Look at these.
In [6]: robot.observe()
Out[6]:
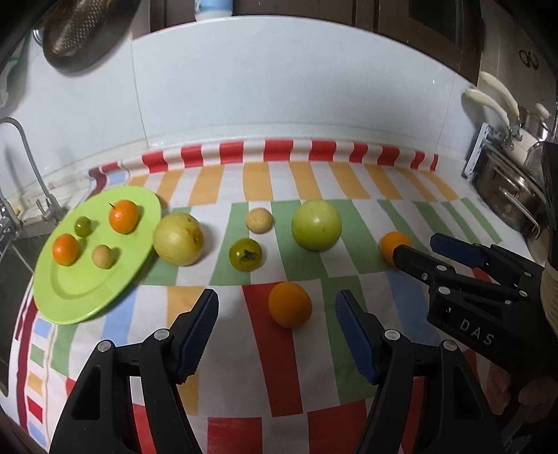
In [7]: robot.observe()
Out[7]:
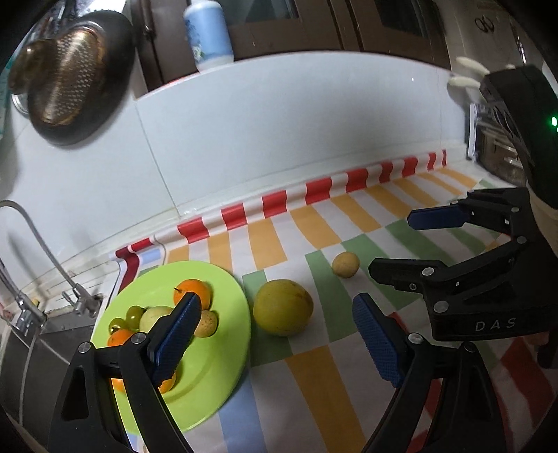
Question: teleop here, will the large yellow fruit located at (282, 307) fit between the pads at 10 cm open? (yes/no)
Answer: Yes.

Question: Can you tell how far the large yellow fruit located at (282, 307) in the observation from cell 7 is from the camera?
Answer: 15.8 cm.

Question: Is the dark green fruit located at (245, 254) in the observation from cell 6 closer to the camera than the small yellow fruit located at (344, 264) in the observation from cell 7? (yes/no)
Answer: Yes.

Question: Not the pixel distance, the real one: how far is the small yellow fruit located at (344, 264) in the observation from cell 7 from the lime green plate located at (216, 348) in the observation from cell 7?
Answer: 14.8 cm.

